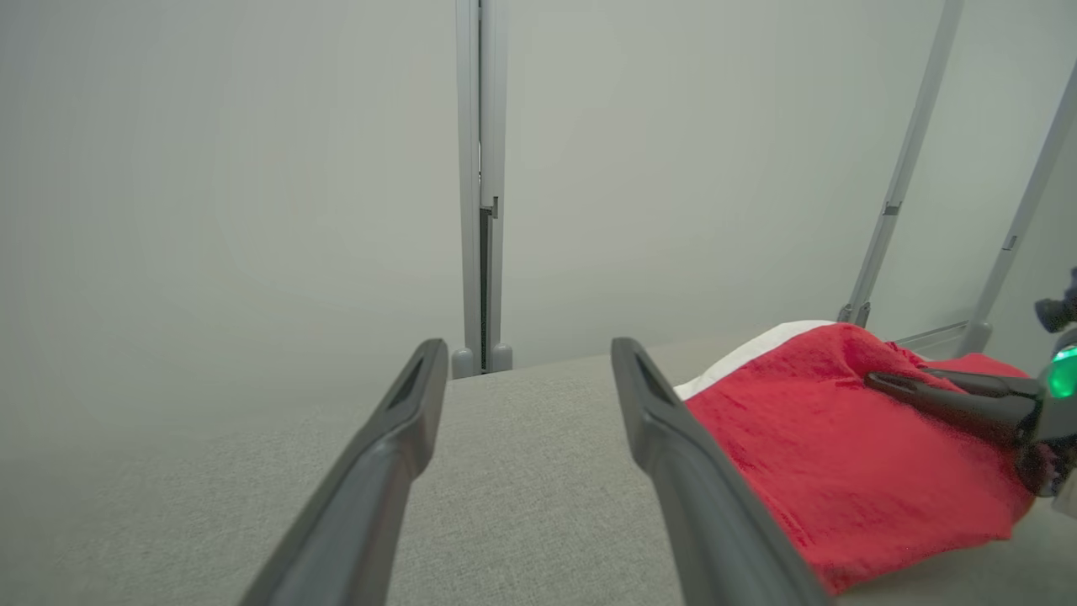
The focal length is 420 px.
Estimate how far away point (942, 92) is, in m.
0.889
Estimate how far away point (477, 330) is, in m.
0.750
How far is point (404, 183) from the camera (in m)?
0.603
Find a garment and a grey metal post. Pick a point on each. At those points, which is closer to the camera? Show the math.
Garment: pixel (888, 491), depth ≈ 22.3 cm
Grey metal post: pixel (858, 308), depth ≈ 110.6 cm
Depths: 22.3 < 110.6
Closer to the camera: garment
